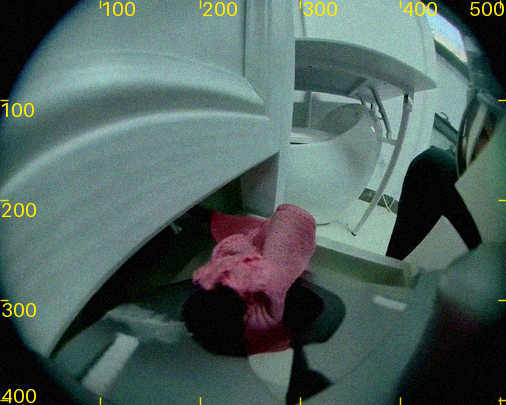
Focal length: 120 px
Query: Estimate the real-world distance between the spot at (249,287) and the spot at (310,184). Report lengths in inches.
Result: 17.6
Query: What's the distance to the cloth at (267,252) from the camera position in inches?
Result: 2.9
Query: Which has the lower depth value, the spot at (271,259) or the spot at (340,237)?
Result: spot at (271,259)
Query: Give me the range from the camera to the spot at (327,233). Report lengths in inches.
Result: 22.4
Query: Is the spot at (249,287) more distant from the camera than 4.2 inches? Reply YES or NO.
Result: NO
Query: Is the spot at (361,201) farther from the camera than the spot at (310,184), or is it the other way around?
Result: spot at (361,201)
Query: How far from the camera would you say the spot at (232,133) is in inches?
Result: 1.9
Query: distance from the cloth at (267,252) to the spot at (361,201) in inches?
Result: 44.9
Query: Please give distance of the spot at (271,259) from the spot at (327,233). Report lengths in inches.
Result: 25.0
